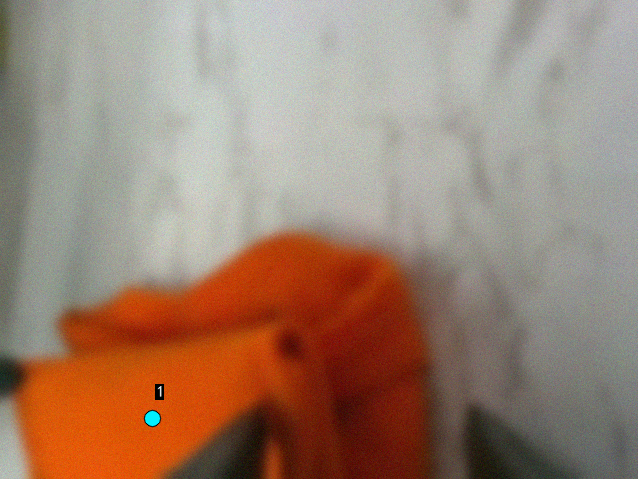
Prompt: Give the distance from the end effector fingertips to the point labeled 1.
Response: around 83 millimeters

